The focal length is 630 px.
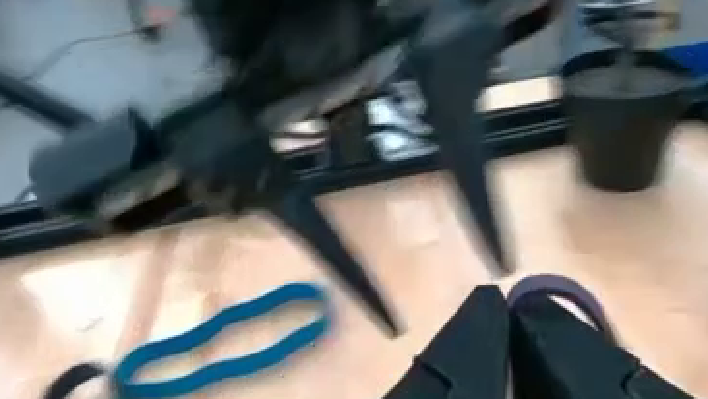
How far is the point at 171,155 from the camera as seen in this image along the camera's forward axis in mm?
202

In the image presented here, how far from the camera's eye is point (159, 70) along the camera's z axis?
3.28 m

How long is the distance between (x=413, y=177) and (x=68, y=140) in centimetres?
44.0

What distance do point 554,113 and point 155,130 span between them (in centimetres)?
52.6

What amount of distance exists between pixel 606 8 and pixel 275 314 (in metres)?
2.95

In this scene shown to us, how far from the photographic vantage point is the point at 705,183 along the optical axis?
19.99 inches

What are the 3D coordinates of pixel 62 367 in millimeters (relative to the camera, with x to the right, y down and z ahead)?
(-202, 118, 471)

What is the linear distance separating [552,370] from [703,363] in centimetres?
34.4

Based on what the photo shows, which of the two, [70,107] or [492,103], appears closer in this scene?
[70,107]

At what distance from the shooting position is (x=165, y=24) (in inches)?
155.52

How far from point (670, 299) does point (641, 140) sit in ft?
0.47

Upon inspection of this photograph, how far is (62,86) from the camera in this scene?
3314 mm

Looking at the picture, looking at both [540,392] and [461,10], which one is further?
[461,10]

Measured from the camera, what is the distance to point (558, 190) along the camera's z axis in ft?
1.78

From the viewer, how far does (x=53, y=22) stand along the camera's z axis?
14.474ft

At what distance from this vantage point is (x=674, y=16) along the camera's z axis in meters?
2.99

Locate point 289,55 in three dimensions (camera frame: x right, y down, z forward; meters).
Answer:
(-0.019, -0.045, 0.200)

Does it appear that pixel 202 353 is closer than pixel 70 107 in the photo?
Yes

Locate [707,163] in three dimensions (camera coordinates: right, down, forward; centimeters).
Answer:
(32.3, -3.3, 53.3)

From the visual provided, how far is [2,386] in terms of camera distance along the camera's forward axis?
1.529 ft

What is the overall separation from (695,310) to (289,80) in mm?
327

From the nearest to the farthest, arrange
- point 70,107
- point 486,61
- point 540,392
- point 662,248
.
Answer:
point 540,392 → point 486,61 → point 662,248 → point 70,107

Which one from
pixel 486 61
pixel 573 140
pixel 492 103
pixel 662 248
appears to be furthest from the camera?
pixel 492 103
